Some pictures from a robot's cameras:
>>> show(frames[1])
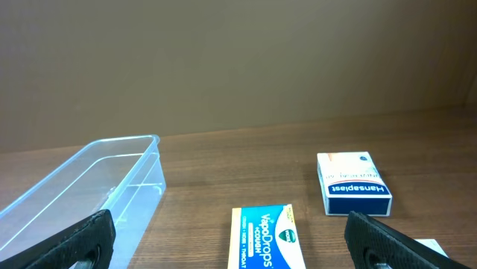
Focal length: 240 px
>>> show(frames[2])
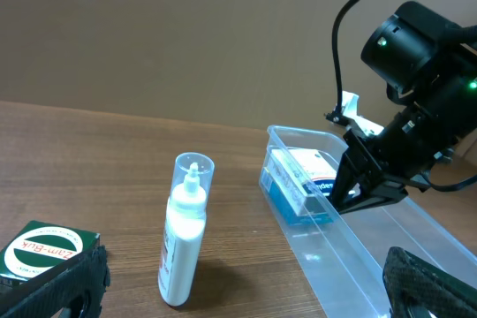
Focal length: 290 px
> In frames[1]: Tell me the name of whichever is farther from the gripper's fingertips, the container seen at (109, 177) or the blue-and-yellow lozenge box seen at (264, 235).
the container
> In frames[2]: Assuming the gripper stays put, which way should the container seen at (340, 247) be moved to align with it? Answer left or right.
left
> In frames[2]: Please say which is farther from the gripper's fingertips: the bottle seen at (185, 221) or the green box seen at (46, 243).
the green box
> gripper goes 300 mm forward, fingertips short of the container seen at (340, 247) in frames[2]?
no
